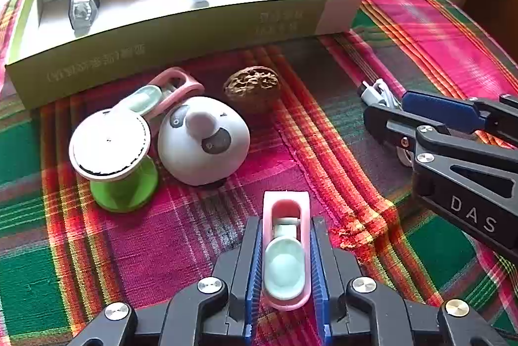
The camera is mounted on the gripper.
For my lab report, what is the width of the walnut at pixel <253, 87>? In centimeters, please.
=> 3 cm.
Estimate depth: the white round toy at pixel <204, 137>. In centimeters, please.
=> 13 cm.
